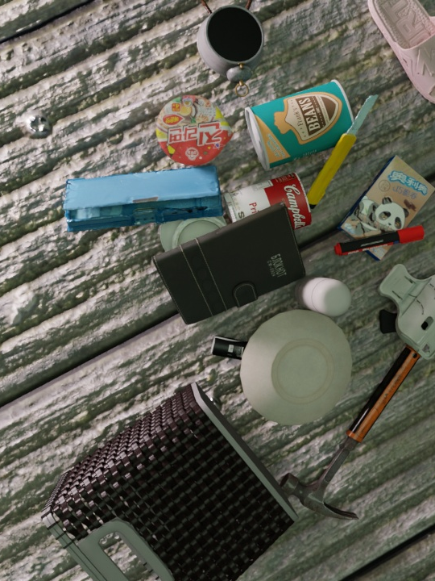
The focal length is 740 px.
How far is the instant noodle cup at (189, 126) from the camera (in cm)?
110.9
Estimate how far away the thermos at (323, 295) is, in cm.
109.4
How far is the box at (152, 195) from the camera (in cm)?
111.0
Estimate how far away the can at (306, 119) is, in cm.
114.1
